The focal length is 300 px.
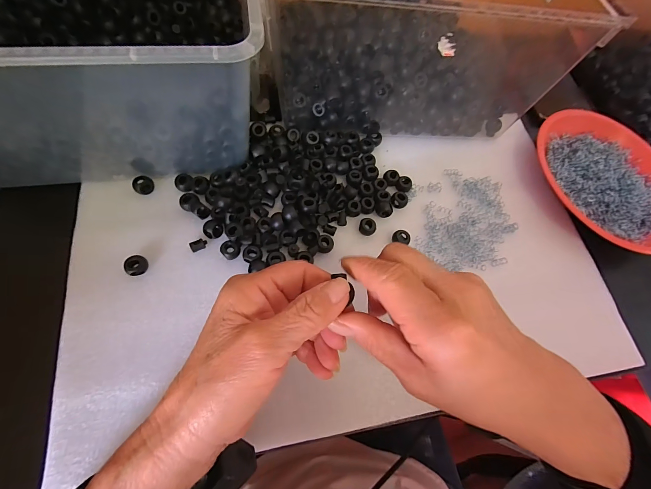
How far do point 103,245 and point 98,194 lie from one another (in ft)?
0.211

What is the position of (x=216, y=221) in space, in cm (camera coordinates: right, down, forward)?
(-11.3, -2.4, 30.5)

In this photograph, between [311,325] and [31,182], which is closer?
[311,325]

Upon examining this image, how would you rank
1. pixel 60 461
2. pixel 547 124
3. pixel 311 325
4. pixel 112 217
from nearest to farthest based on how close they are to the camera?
pixel 311 325 < pixel 60 461 < pixel 112 217 < pixel 547 124

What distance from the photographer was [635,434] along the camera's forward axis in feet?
0.559

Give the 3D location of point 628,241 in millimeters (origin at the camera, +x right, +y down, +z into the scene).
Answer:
(376, -4, 367)

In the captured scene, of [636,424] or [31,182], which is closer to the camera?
[636,424]

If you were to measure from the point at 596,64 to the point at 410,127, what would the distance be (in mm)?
466

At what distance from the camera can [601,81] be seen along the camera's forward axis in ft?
1.804

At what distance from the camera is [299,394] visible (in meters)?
0.275

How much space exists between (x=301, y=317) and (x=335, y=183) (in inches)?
8.49

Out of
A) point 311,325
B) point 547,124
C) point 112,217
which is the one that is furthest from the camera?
point 547,124

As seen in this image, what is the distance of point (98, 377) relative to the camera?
0.259 meters

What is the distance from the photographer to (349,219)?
1.092 feet

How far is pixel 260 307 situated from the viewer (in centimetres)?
16.8

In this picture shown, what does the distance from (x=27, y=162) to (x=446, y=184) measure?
18.14 inches

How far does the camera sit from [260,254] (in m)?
0.293

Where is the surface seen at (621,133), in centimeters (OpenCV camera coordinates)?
(45.8, -17.2, 45.8)

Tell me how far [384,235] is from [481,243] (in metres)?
0.119

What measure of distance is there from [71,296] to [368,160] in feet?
1.123

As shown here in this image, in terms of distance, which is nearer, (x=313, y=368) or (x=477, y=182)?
(x=313, y=368)

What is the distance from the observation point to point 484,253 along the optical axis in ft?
1.125

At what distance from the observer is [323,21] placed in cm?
35.5
